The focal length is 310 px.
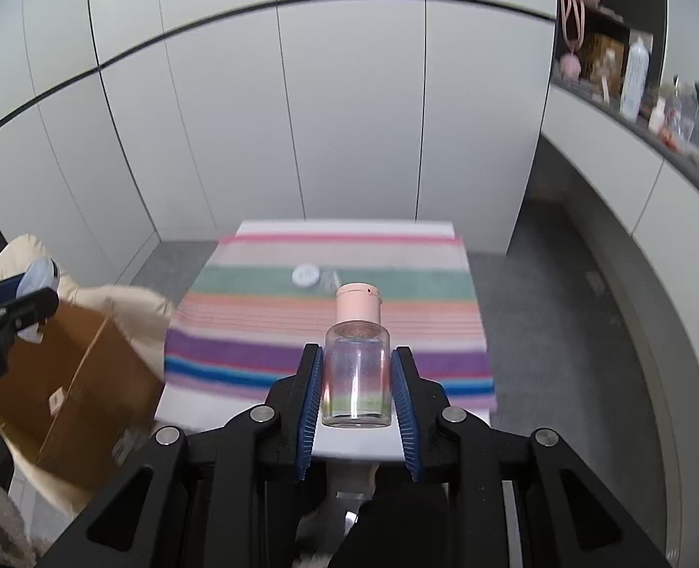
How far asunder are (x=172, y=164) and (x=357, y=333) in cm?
144.7

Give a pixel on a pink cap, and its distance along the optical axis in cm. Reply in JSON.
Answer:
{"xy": [358, 302], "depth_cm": 13.3}

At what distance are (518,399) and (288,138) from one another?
1222 millimetres

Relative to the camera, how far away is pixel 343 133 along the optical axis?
103.0 centimetres

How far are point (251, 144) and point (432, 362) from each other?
3.412 ft

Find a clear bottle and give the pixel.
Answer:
(357,386)

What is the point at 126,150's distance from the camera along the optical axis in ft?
3.731

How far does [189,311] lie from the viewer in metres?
0.586

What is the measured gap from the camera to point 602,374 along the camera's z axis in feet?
2.808

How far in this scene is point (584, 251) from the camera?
4.275ft

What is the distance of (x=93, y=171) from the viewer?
975 millimetres

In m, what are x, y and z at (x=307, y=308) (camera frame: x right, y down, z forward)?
(-0.079, 0.047, 0.587)

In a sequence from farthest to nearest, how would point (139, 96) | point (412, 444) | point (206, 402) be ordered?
point (139, 96) > point (206, 402) > point (412, 444)

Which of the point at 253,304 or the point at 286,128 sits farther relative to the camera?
the point at 286,128

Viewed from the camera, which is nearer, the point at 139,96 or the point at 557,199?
the point at 139,96

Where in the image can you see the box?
[72,391]

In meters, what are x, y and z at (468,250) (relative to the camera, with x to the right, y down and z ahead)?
(0.538, -0.150, 1.343)

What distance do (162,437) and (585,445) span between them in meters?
1.144

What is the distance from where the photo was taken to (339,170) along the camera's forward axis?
1.142m

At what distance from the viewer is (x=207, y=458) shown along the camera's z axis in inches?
2.55
